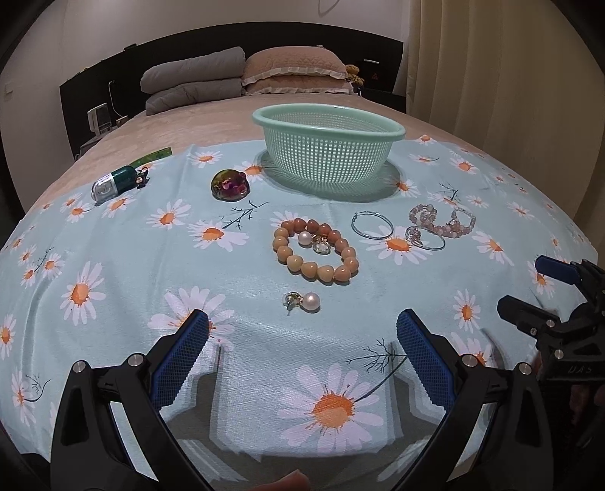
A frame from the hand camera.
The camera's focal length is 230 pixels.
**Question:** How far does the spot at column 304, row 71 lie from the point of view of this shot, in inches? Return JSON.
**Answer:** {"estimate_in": 43.9}

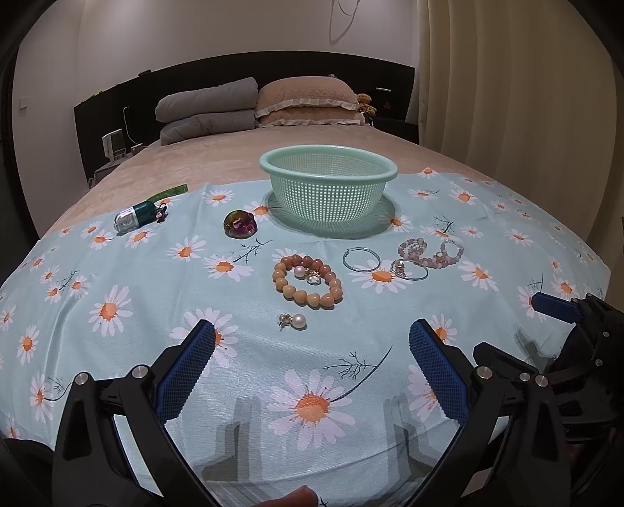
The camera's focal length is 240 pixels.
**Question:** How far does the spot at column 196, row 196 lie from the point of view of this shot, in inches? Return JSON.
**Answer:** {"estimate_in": 15.8}

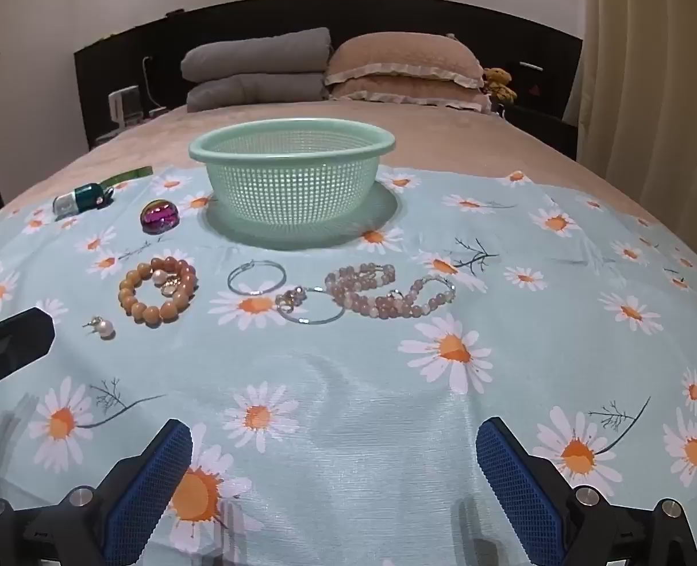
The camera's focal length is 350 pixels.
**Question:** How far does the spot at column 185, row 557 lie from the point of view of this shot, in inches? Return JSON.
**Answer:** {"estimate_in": 4.1}

